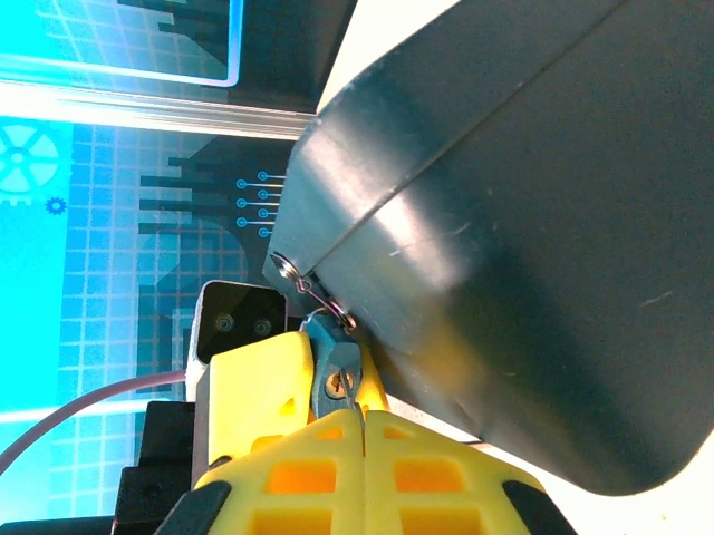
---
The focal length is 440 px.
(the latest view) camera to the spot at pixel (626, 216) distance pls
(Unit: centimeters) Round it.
About 6 cm.
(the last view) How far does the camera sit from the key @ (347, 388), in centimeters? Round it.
About 12 cm.
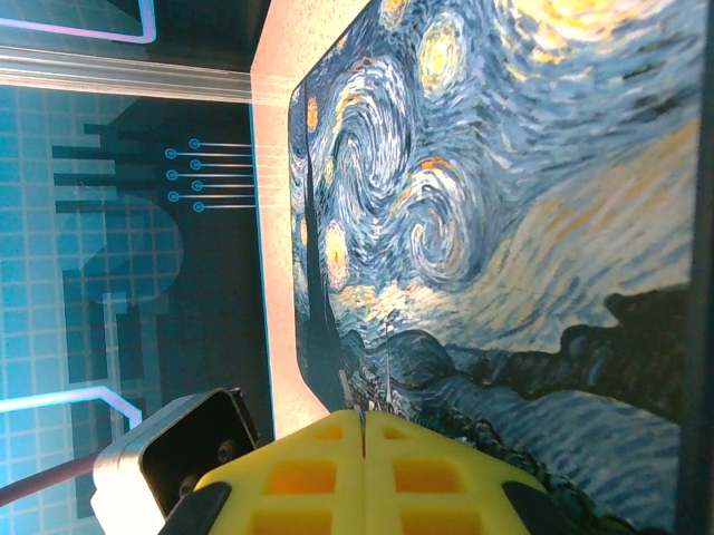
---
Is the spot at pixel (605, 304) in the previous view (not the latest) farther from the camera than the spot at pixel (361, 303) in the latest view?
No.
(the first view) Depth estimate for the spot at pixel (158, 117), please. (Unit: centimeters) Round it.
About 76 cm.
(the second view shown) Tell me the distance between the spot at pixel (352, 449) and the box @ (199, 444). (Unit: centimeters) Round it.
About 9 cm.
